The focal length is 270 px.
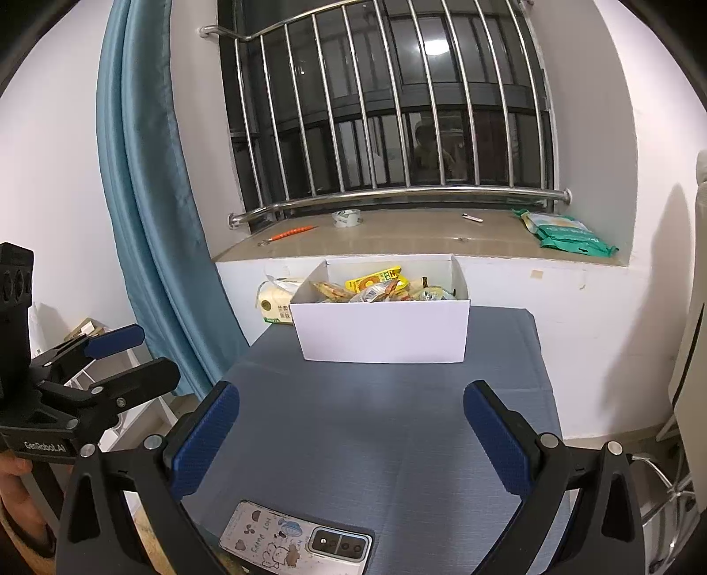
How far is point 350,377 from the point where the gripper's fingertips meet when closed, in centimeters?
32.0

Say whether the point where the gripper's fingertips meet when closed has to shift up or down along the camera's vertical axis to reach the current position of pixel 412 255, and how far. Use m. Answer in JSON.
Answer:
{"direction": "up", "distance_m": 0.141}

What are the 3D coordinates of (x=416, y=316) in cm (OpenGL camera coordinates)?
(10.1, -1.7, -39.6)

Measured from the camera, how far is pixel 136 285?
74.9 cm

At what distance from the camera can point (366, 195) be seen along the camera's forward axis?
95.0cm

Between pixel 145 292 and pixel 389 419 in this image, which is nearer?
pixel 389 419

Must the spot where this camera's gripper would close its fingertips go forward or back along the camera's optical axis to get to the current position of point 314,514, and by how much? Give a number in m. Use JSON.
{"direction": "forward", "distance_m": 0.110}

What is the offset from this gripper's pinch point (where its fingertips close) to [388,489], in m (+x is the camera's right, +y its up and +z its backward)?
(0.045, -0.175, -0.131)

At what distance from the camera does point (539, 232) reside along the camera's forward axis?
1.847 ft

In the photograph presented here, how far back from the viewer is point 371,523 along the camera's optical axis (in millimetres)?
223

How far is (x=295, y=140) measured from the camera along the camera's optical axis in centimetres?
96.8

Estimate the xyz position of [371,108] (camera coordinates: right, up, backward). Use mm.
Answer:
(89, 744, -830)

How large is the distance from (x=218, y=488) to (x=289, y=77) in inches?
50.65

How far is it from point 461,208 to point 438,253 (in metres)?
0.530

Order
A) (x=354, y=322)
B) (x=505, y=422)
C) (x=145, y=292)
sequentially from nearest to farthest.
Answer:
1. (x=505, y=422)
2. (x=354, y=322)
3. (x=145, y=292)

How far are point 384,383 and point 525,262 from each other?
1.278 ft

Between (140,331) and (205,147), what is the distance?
84.9 cm

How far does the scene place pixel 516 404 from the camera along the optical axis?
32.2 centimetres

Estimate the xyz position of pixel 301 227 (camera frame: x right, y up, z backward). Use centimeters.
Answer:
(-17.7, 29.2, -98.7)

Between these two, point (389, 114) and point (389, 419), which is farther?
point (389, 114)

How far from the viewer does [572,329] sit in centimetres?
50.6

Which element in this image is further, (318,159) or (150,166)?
(318,159)

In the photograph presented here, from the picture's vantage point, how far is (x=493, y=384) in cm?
36.6

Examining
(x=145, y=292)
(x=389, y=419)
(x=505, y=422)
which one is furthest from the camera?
(x=145, y=292)

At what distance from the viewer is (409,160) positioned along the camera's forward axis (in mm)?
884

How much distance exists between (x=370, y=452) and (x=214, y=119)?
1098 millimetres

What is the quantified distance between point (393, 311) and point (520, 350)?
253mm
